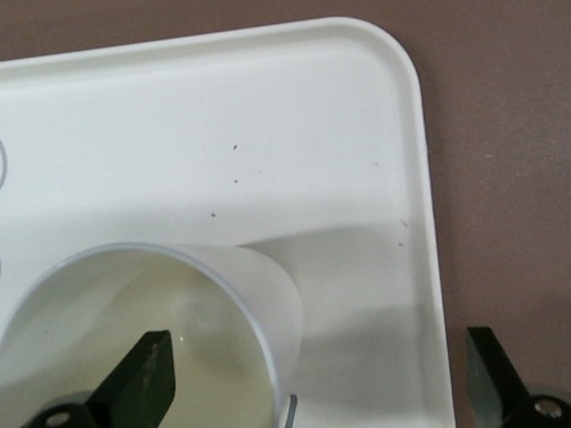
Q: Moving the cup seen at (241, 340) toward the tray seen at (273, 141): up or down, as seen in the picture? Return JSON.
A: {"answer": "up"}
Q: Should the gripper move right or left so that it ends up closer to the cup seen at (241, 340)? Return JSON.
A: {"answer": "left"}
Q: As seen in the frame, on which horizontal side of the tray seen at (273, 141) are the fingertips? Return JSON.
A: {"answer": "right"}
